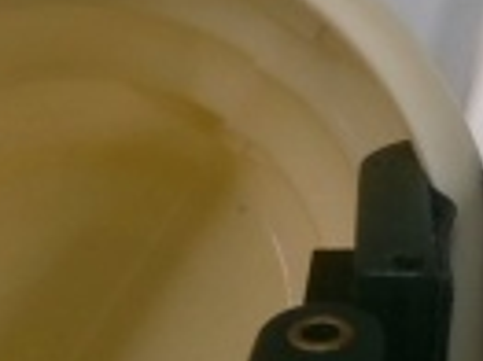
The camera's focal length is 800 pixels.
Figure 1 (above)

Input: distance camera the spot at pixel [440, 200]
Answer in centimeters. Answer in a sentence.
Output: That's 9.5 centimeters.
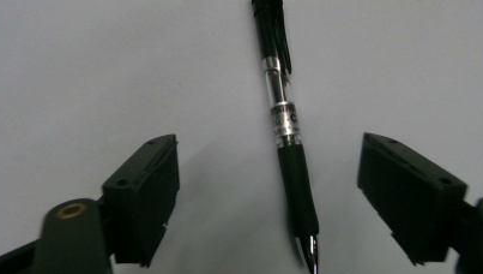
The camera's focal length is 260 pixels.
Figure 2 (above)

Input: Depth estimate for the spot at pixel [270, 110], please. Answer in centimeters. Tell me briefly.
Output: Somewhere near 13.1 centimeters.
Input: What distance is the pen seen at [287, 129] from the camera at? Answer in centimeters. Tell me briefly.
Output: Roughly 12.2 centimeters from the viewpoint.
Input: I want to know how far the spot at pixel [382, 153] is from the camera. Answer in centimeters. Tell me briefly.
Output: Approximately 8.1 centimeters.
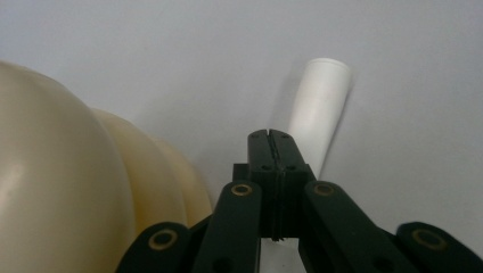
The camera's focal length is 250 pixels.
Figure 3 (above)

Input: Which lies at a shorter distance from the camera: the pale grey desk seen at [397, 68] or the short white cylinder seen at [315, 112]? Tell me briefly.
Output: The short white cylinder, by the look of it.
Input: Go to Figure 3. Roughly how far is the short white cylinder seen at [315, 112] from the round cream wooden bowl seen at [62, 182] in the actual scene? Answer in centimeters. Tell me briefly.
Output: ~10.0 centimeters
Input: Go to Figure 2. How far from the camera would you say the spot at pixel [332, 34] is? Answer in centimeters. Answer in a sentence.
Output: The depth is 14.2 centimeters.
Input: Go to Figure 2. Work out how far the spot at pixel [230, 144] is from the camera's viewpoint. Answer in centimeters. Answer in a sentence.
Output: That's 12.7 centimeters.
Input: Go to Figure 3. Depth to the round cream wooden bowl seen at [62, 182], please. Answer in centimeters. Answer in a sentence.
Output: Its depth is about 4.6 centimeters.
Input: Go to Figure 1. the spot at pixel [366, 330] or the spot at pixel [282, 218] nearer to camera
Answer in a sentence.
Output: It looks like the spot at pixel [366, 330] is nearer.
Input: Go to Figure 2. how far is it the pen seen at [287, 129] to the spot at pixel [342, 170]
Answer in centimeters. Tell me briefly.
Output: Roughly 3.4 centimeters.
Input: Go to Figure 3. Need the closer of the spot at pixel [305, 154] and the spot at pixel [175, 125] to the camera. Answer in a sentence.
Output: The closer one is the spot at pixel [305, 154].
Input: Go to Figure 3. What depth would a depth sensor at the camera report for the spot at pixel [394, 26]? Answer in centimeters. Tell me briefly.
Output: Approximately 14.5 centimeters.
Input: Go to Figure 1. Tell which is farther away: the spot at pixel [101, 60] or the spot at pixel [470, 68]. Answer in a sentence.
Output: The spot at pixel [470, 68] is the farther one.
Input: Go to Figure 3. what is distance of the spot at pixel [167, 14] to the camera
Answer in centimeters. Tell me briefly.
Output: Roughly 17.7 centimeters.
